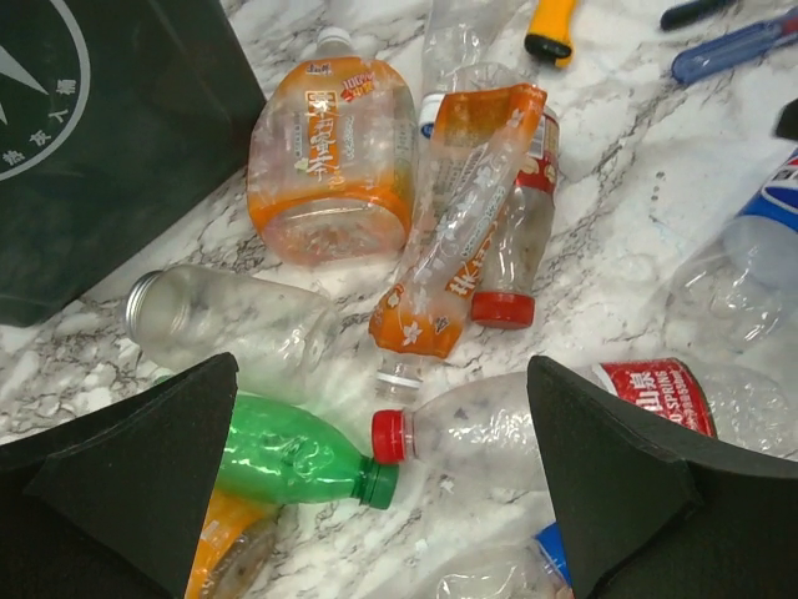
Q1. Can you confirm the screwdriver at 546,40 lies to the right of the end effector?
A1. yes

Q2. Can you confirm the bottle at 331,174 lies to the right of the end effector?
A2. no

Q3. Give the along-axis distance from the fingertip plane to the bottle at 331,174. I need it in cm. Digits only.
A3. 19.8

